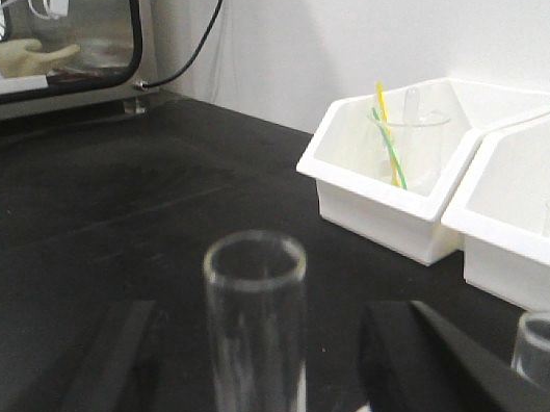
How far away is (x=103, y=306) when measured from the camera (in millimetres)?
413

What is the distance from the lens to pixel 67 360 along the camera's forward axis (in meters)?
0.089

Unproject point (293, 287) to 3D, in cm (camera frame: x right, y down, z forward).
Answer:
(0.5, 2.0, 12.9)

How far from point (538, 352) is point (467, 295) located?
0.202m

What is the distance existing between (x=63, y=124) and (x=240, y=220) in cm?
47.9

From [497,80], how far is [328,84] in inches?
10.28

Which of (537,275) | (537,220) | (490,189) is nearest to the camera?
(537,275)

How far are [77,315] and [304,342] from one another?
299mm

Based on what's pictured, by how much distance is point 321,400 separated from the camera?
1.061 ft

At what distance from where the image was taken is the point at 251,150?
30.55 inches

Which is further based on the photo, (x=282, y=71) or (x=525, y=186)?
(x=282, y=71)

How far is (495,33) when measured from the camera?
56.5cm

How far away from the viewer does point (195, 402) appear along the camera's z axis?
32.1 cm

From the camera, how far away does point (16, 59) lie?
2.716 feet

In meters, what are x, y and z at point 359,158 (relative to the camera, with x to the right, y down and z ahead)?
(0.084, -0.048, 0.522)

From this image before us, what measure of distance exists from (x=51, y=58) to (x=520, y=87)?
0.706 meters

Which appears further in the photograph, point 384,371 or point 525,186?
point 525,186

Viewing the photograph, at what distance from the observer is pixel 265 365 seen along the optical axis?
0.449 feet

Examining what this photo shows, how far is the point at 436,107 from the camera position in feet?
1.924

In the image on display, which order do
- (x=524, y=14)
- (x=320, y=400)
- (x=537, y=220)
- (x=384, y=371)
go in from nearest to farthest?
(x=384, y=371), (x=320, y=400), (x=537, y=220), (x=524, y=14)

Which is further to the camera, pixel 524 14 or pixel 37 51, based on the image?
pixel 37 51

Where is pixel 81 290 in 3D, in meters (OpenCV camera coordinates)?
(-0.163, 0.072, 0.434)

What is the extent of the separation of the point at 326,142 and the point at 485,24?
23.2cm
